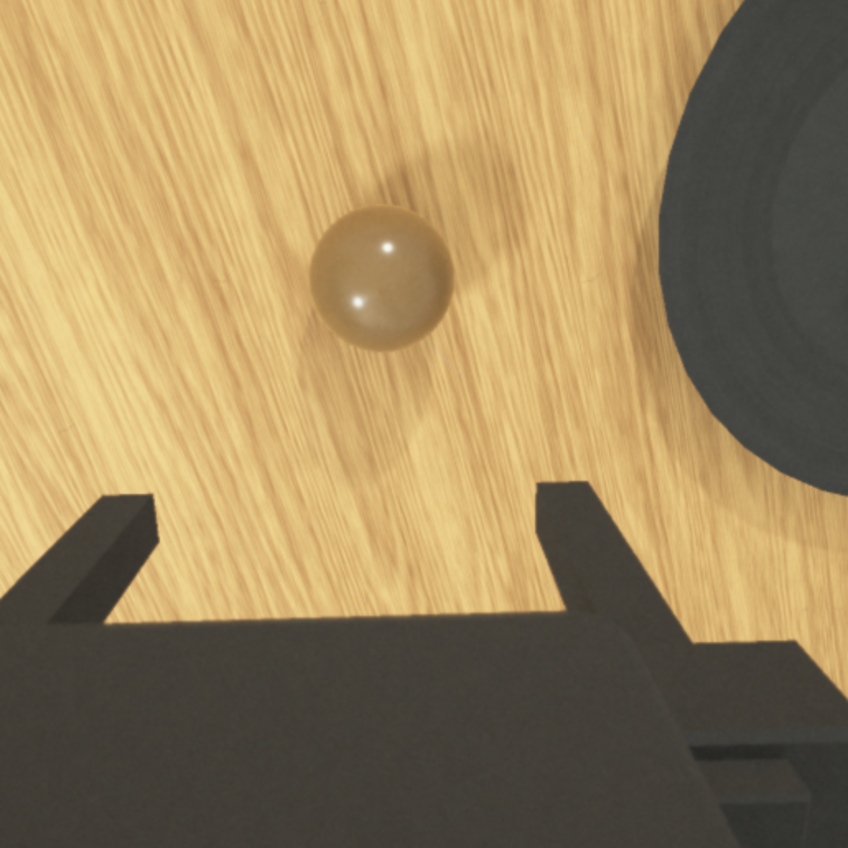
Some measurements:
Q1. Test item: indicate whether the point at x=736, y=372 is located left or right of the gripper.
A1. right

Q2. Tell me the horizontal and vertical moves to align the end effector with the ball. Use centimetres. Number only. Positive means right and up.
A2. 0.5, 3.6

Q3. What's the left-right separation from the fingertips to the point at x=63, y=450 in centimetres? Number only. Count right as positive.
A3. -14.1

Q4. For the point at x=56, y=134, what's the left/right correction for the gripper in centimetres? Number only. Count right as positive.
A4. -12.5

Q5. The ball: how far in front of the fingers, along the direction the hand points in centimetres? Number only.
A5. 12.4

Q6. Along the direction of approach, how far does the point at x=63, y=450 lie ahead of the tips in centimetres? Number only.
A6. 17.9

Q7. up/down in my cam frame to face the point at x=56, y=134
A7. up

